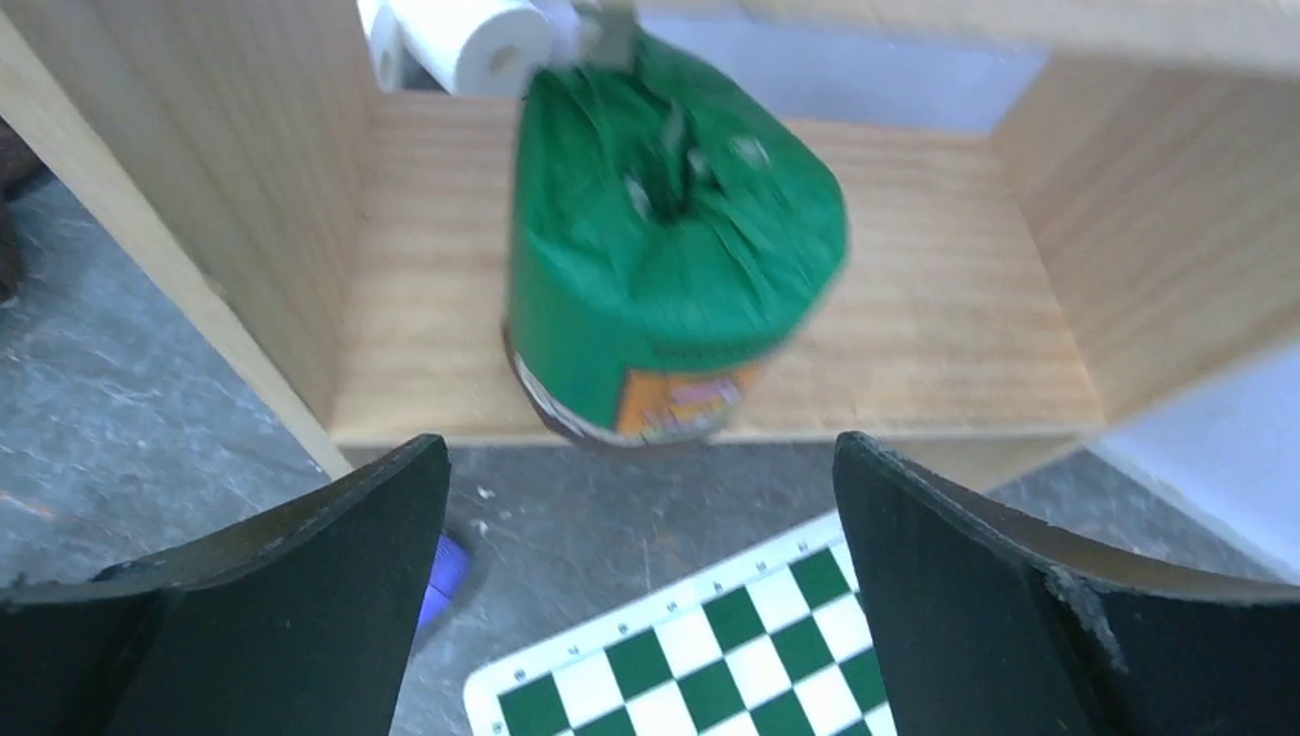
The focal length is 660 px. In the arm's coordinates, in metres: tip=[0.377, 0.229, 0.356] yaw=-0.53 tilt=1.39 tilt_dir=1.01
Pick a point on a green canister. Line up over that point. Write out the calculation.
Green canister: at (675, 230)
Going straight down, the gripper lands at: (562, 638)
Offset right in the picture ~ 0.011 m
Offset up in the picture ~ 0.074 m
Picture right, in the arm's axes = (cos(yaw), sin(yaw)) = (cos(-0.53), sin(-0.53)) = (0.863, -0.506)
Picture up, in the arm's axes = (-sin(yaw), cos(yaw)) = (0.506, 0.863)
Move = offset right * picture right + offset up * picture up = 0.011 * (0.863, -0.506) + 0.074 * (0.506, 0.863) = (0.047, 0.058) m
Target = tip + move = (0.377, 0.229) + (0.047, 0.058) = (0.424, 0.287) m
Distance to move = sqrt(0.047**2 + 0.058**2) = 0.075 m
Lined up already (within 0.02 m)? 0.075 >= 0.02, so no
